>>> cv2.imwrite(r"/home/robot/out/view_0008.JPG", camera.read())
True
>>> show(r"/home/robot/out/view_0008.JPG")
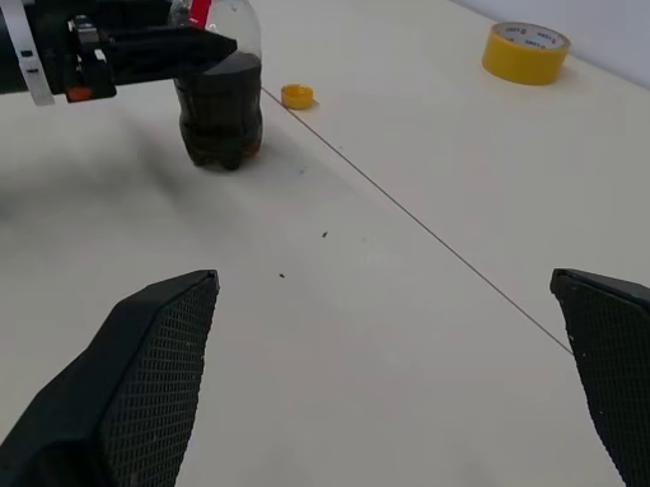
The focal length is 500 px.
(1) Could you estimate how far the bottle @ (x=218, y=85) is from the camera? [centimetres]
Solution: 33.6 cm.
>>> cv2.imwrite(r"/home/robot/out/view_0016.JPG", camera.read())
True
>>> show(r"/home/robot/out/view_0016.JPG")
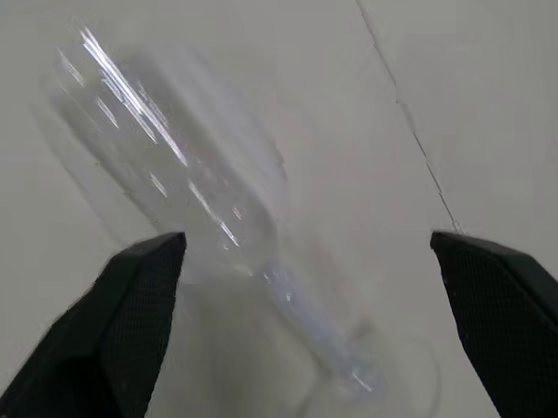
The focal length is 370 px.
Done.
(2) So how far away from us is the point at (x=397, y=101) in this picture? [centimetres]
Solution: 25.5 cm.
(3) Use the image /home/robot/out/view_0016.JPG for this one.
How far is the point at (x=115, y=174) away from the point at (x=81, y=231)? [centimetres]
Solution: 2.9 cm.
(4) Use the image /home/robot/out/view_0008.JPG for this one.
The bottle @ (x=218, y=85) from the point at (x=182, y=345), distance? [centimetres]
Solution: 28.5 cm.
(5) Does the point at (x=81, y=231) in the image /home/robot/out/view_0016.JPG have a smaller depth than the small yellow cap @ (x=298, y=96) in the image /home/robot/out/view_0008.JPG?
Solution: Yes.
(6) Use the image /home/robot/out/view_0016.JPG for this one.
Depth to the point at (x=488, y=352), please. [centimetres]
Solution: 7.6 cm.
